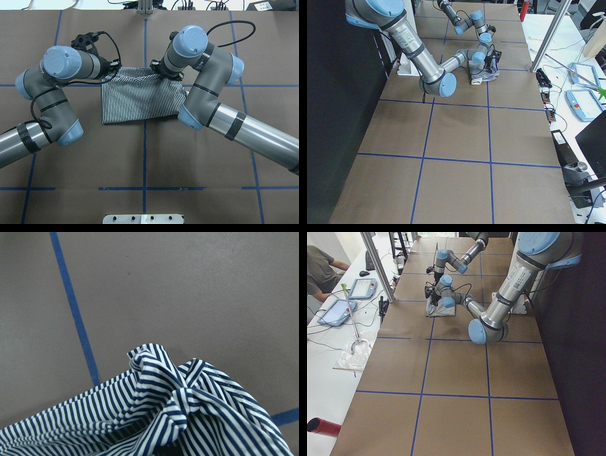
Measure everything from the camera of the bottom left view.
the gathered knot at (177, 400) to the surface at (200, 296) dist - 110 mm
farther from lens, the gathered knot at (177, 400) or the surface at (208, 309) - the surface at (208, 309)
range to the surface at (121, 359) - 227 mm
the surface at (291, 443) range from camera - 180 mm
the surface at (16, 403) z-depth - 252 mm
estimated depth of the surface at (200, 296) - 217 mm
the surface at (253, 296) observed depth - 204 mm
